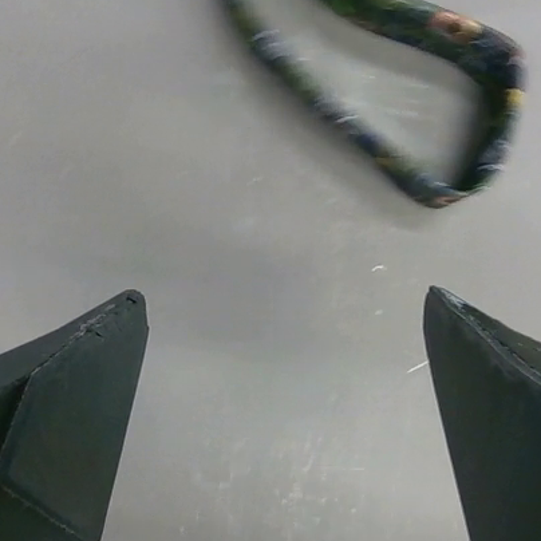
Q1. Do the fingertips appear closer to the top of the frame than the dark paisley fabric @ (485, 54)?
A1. no

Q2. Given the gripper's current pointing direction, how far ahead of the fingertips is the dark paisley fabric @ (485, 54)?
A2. 14 cm

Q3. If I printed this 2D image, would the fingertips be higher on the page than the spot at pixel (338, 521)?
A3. yes

